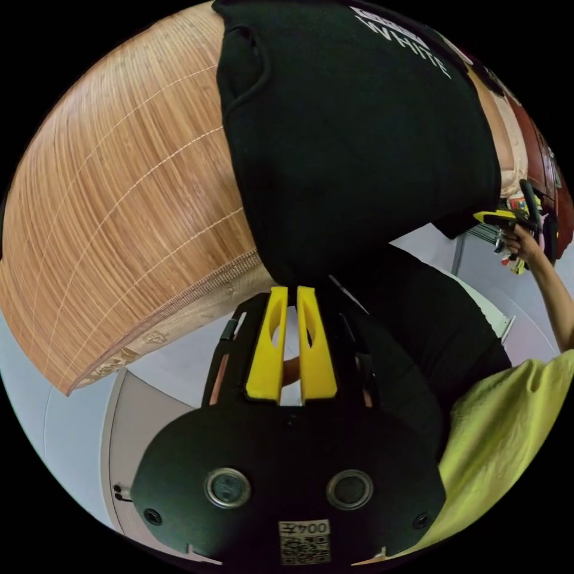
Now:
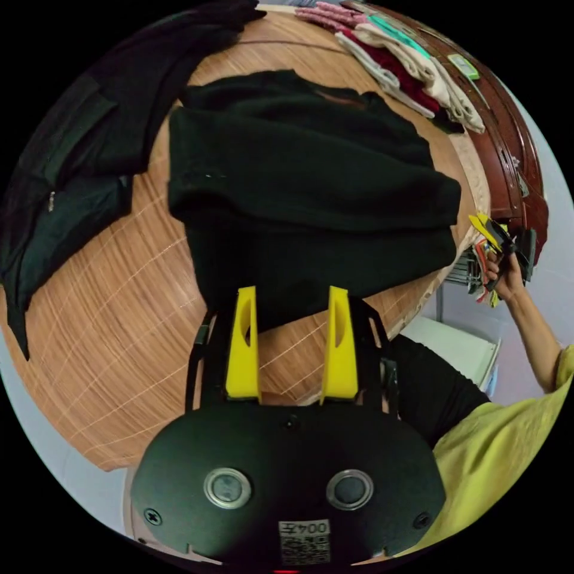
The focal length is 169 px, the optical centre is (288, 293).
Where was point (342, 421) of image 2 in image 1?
on the gripper
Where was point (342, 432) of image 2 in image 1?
on the gripper
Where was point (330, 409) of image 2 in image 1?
on the gripper
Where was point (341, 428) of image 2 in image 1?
on the gripper
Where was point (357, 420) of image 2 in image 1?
on the gripper
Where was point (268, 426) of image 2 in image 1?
on the gripper
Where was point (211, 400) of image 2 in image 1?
on the gripper
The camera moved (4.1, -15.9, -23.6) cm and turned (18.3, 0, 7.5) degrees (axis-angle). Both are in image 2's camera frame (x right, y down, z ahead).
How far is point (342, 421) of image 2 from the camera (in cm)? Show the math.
Same point in image 1: it moves with the camera, so can't triangulate
Estimated depth: about 4.6 cm
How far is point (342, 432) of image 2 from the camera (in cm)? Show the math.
Same point in image 1: it moves with the camera, so can't triangulate
Estimated depth: about 4.3 cm
